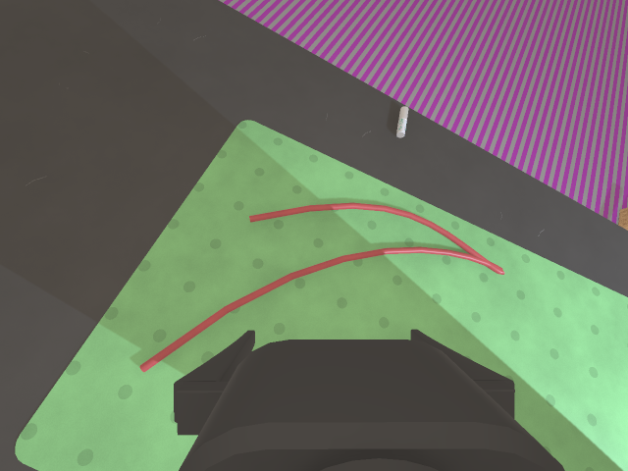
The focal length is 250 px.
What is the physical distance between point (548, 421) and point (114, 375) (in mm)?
404

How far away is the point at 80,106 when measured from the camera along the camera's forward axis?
27.7 centimetres

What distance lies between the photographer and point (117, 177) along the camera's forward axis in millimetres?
260

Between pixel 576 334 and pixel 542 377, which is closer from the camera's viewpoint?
pixel 542 377

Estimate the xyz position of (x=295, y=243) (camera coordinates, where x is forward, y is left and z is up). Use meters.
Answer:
(0.266, 0.019, -0.009)

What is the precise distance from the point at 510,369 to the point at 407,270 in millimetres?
142

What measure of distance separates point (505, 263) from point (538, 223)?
0.269ft

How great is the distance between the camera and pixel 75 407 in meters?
0.199

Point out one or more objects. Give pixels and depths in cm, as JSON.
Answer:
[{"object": "battery", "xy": [402, 122], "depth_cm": 32.6}]

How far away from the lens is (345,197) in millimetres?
291

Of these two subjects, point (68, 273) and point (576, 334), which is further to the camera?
point (576, 334)

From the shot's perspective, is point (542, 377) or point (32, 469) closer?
point (32, 469)

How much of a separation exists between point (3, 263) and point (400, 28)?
6.027 ft

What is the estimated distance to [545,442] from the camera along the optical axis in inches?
9.58

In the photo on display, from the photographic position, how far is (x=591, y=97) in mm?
1478

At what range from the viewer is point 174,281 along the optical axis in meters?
0.237

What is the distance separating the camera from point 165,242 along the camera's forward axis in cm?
24.7

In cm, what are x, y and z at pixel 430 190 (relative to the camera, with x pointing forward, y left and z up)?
(31.2, -14.4, 5.5)
